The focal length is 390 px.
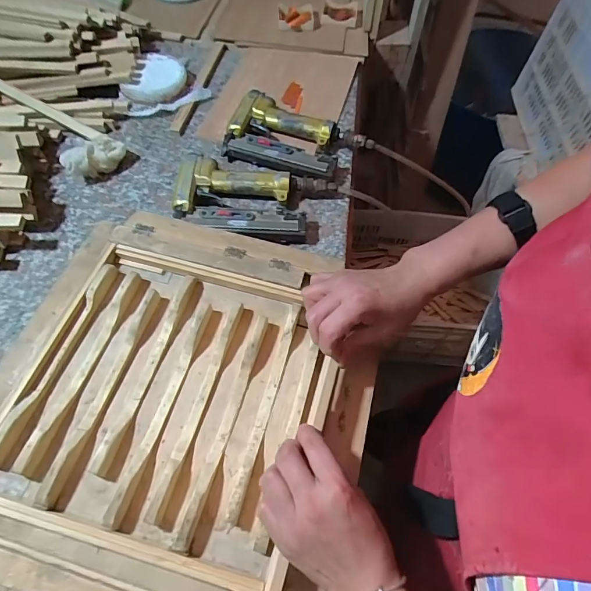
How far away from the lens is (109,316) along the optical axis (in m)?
0.434

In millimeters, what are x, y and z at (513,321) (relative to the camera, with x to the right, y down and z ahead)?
(110, 13, 197)

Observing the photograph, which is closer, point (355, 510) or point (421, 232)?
point (355, 510)

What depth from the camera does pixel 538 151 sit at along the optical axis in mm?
935

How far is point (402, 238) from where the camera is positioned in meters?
1.403

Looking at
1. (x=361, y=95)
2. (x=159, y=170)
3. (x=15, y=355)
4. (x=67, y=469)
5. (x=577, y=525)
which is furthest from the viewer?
(x=361, y=95)

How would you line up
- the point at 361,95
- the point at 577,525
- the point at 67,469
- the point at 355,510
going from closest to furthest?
the point at 577,525
the point at 355,510
the point at 67,469
the point at 361,95

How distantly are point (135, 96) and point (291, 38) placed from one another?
1.156 ft

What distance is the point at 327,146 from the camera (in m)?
0.649

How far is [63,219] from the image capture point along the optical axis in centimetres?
56.4

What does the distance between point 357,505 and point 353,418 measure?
0.392ft

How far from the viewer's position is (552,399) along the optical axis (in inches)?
6.99

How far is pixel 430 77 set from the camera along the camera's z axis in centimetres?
95.1

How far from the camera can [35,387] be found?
0.391 metres

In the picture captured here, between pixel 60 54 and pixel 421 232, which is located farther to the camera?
pixel 421 232

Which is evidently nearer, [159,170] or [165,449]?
[165,449]

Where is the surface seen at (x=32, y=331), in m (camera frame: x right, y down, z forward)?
(-0.304, 0.041, 0.449)

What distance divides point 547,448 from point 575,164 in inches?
11.79

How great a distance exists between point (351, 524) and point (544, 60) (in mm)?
1167

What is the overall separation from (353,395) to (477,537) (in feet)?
0.727

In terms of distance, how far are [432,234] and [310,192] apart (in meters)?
0.924

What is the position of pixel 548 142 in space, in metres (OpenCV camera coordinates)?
(0.592, -0.357, 0.908)

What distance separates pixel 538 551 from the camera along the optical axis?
173 mm
